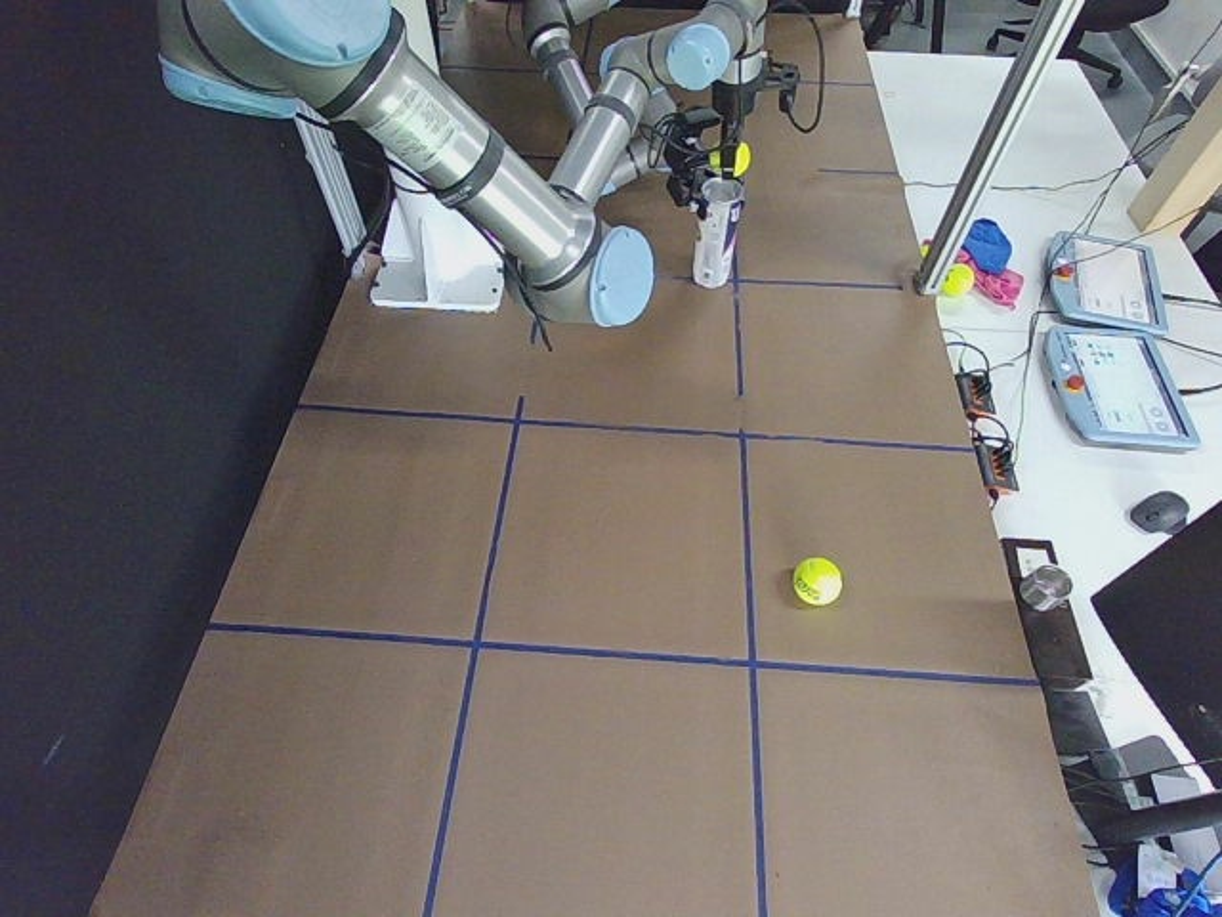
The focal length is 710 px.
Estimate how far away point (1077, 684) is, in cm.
105.7
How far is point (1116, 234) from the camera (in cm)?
172.2
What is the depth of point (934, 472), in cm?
119.5
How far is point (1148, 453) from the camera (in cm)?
133.9
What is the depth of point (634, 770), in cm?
92.9
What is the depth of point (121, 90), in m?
0.862
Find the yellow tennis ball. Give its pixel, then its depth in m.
(818, 579), 1.014 m
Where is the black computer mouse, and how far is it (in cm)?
(1161, 511), 124.5 cm
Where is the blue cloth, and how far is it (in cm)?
(986, 241), 168.1 cm
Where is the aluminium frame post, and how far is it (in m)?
(1033, 71), 1.059 m
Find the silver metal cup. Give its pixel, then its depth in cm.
(1045, 587), 108.8 cm
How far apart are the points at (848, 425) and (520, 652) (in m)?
0.692
